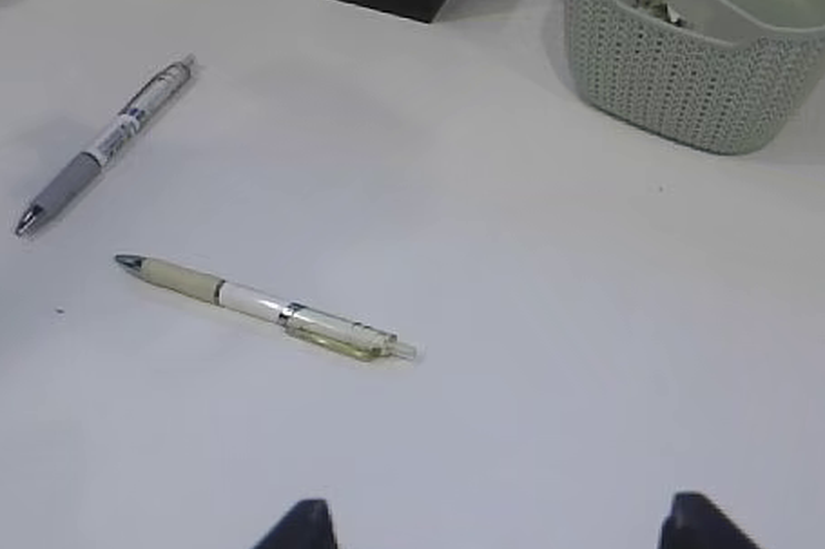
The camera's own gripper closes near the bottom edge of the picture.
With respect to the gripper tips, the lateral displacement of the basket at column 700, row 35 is 11 centimetres to the right.
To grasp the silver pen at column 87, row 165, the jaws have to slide left.
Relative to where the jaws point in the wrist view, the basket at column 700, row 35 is 3 centimetres up.
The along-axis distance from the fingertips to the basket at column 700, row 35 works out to 35 centimetres.
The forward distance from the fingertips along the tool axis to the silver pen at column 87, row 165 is 35 centimetres.
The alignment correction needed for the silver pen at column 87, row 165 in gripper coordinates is 20 centimetres to the left and 4 centimetres down.
